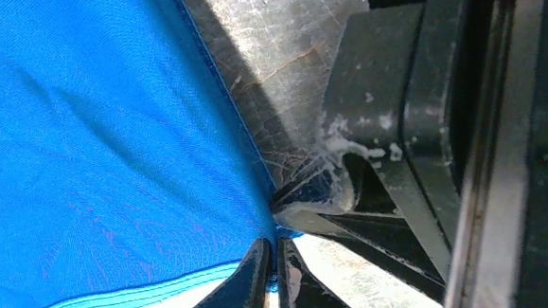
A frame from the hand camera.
Query: how much distance between gripper fingers and the cloth @ column 72, row 189
[mm] A rough figure will do. Don't use digits.
Result: ninety-four millimetres
